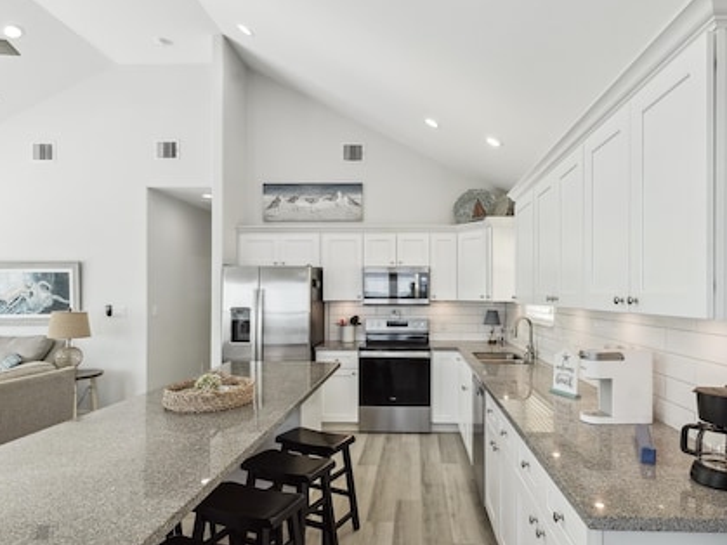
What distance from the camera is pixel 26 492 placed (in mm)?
1387

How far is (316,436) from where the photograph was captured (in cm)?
283

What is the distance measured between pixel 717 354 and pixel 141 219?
5.78 metres

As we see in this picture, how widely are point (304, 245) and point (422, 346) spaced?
5.58ft

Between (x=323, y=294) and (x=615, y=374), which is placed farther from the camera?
(x=323, y=294)

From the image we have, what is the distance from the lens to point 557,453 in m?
1.59

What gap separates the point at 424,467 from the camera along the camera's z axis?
394 cm

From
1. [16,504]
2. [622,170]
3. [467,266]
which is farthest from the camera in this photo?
[467,266]

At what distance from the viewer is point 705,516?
3.63ft

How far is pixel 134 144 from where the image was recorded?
5.96 metres

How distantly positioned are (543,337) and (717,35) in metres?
2.91

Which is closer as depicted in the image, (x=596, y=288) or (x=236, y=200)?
(x=596, y=288)

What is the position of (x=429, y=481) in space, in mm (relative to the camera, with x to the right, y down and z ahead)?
(514, 1600, 3640)

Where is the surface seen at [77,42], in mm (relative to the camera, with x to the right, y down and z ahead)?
(-2907, -2350, 5474)

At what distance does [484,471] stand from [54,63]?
19.3ft

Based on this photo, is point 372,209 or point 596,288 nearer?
point 596,288

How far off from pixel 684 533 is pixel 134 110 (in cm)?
643

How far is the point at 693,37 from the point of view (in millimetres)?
1278

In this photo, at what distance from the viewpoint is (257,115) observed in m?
6.06

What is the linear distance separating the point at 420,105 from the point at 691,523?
3675 mm

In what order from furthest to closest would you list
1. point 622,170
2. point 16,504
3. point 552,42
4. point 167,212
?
point 167,212, point 552,42, point 622,170, point 16,504

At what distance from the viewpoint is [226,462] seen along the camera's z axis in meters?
1.56

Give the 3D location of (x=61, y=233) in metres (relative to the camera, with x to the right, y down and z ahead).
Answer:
(-3.43, -0.43, 6.03)
